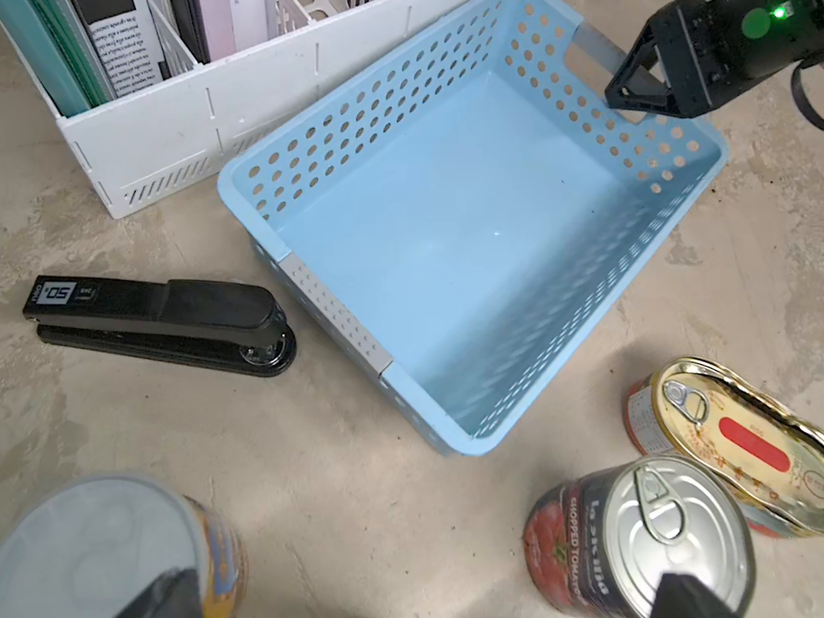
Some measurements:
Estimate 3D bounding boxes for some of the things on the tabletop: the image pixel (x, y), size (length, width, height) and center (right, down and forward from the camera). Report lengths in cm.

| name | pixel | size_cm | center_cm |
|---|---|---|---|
| black stapler | [233, 327] | [14.6, 3.1, 6.1] | [-14.6, 0.7, 32.4] |

